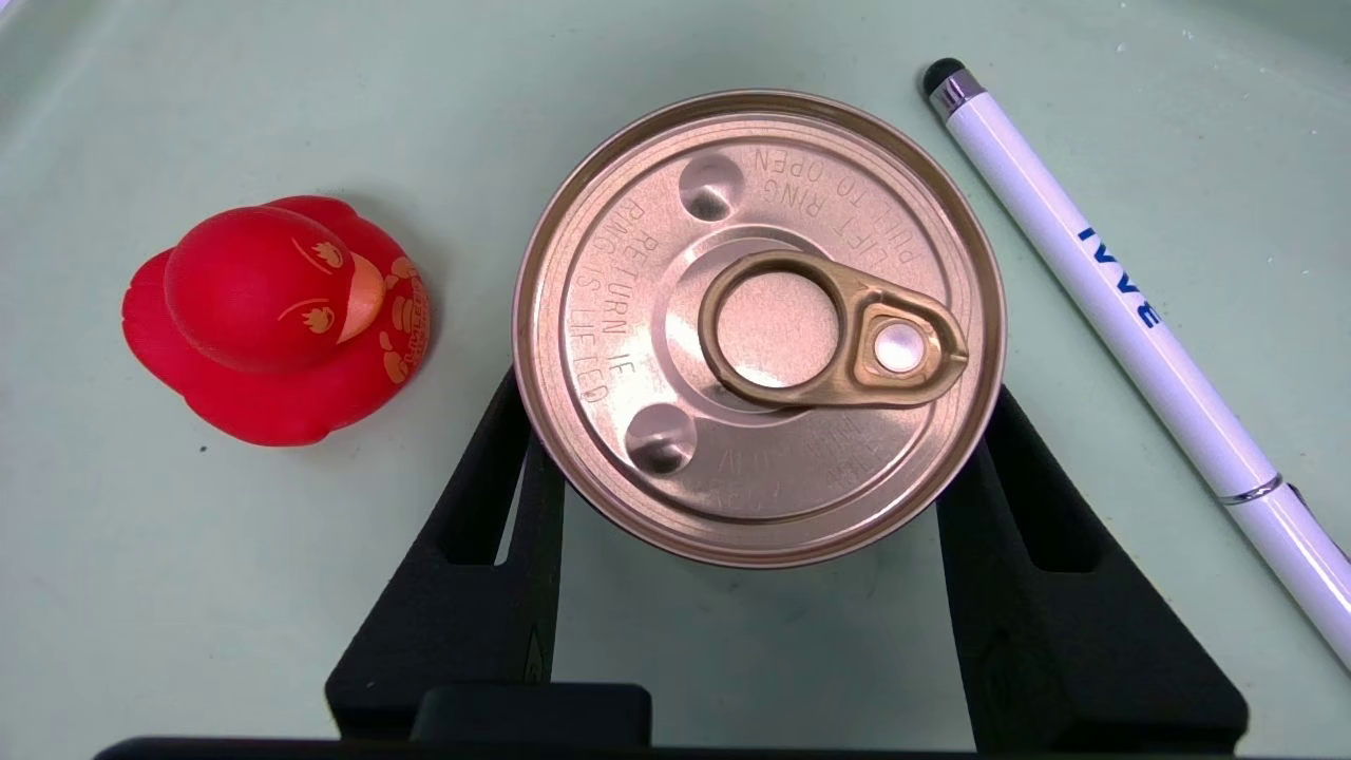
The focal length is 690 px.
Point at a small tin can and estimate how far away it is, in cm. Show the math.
Location: (757, 312)
Opposite edges: (513, 328), (1004, 328)
Span in the image = 1004 - 513 = 491 px
Actual span ≈ 6.9 cm
Distance from the camera = focal length * actual span / span in the image = 690 * 6.9 / 491 = 9.7 cm
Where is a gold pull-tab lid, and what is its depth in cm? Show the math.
Location: (898, 362)
Opposite edges: (698, 327), (959, 329)
Span in the image = sqrt((959 - 698)^2 + (329 - 327)^2) = 261 px
Actual span ≈ 3.5 cm
Distance from the camera = focal length * actual span / span in the image = 690 * 3.5 / 261 = 9.3 cm
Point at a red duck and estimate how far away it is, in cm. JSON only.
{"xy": [279, 309], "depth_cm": 9.8}
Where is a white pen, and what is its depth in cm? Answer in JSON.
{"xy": [1269, 510], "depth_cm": 11.5}
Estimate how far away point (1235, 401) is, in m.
0.121
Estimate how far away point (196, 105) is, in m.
0.151
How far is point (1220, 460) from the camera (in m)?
0.117
